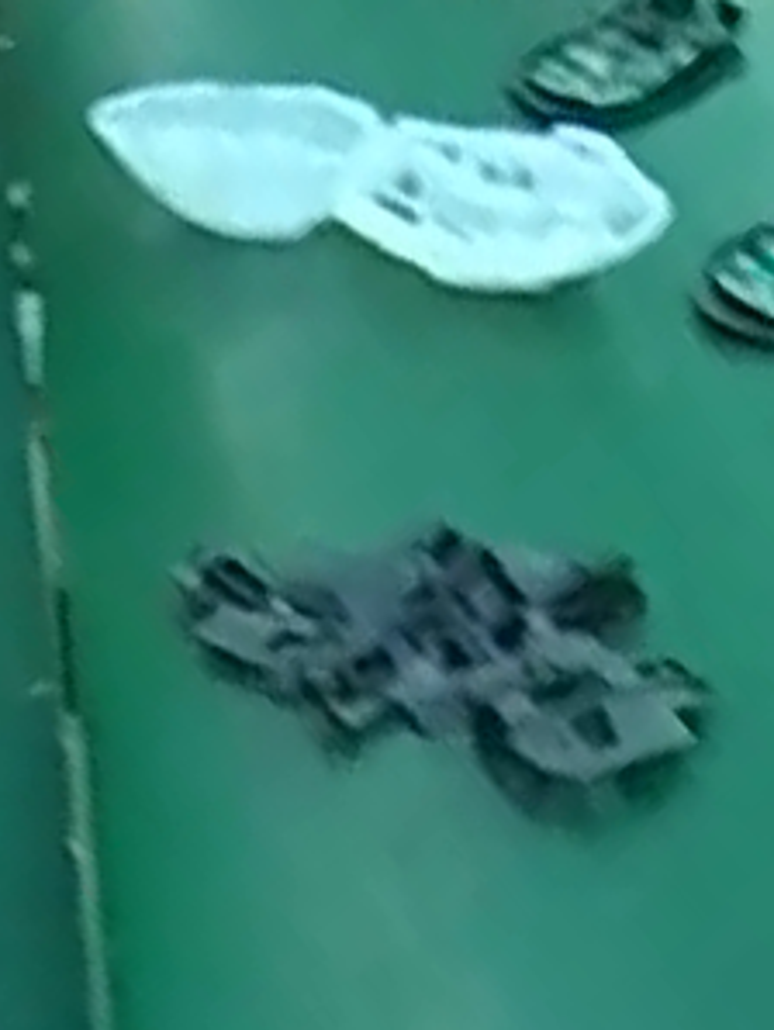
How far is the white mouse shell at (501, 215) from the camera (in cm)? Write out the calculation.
Endpoints: (334, 200), (673, 217)
Real span ~ 12.2 cm
Span in pixels = sqrt((673 - 334)**2 + (217 - 200)**2) = 339 px
Focal length ~ 2210 px
Depth = focal length * real span / span in pixels = 2210 * 12.2 / 339 = 79.5 cm
